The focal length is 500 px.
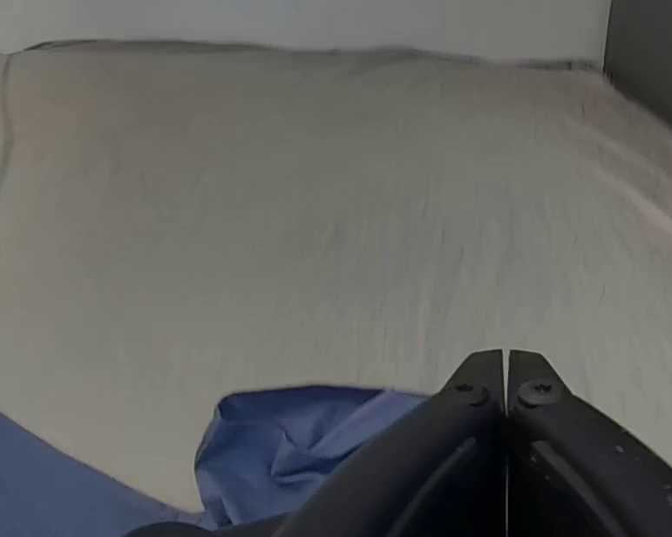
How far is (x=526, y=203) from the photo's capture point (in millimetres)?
550

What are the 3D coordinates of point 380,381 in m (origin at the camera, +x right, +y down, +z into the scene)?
(0.029, 0.084, 0.372)

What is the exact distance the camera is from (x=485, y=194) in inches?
22.49

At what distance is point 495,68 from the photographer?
1006 mm

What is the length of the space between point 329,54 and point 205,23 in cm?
33.7

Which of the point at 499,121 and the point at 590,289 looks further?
the point at 499,121

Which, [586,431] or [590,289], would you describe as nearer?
[586,431]

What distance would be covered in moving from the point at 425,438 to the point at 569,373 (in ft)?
1.04

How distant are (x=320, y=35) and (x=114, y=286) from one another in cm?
87.3

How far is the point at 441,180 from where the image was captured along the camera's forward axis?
60.5 cm

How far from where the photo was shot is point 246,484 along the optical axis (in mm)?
299

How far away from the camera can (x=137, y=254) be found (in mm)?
500

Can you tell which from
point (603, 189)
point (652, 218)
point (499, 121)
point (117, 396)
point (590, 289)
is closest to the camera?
point (117, 396)

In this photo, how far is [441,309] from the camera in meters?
0.43

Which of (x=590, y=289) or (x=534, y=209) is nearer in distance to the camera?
(x=590, y=289)

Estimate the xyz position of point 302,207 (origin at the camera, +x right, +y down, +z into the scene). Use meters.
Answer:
(-0.039, -0.067, 0.565)

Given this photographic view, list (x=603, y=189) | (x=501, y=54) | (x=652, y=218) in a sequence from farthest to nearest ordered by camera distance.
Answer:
(x=501, y=54)
(x=603, y=189)
(x=652, y=218)

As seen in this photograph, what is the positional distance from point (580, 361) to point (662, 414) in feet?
0.26

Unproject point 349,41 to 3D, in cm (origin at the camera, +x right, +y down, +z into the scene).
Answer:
(1.2, -53.3, 110.7)

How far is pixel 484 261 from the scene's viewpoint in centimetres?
47.1

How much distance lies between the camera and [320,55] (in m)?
1.08

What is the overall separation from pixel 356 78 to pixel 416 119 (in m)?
0.23

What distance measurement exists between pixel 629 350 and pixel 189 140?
0.63 metres
